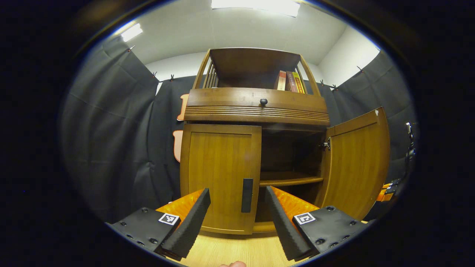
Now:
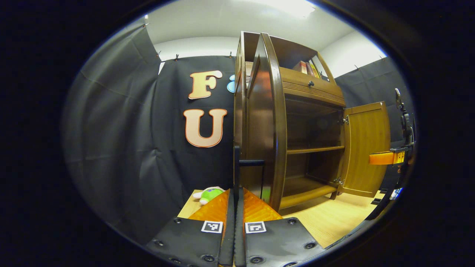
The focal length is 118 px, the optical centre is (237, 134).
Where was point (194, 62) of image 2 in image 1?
[186, 82]
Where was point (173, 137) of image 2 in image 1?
[166, 153]
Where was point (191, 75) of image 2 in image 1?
[181, 97]
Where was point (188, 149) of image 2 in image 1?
[176, 165]
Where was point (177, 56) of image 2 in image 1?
[172, 76]
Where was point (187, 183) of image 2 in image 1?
[177, 193]
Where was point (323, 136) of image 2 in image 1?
[305, 161]
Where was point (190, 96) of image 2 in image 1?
[178, 118]
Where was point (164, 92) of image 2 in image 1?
[160, 113]
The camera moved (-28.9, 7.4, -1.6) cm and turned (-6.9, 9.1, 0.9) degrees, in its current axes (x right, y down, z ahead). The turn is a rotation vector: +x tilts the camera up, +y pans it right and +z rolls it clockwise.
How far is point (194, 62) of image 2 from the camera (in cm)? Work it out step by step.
In image 1: (186, 82)
Lens distortion: too large to triangulate
Depth ≈ 92.4 cm
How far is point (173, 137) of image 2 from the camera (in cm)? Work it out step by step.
In image 1: (166, 153)
Lens distortion: too large to triangulate
Depth ≈ 87.8 cm
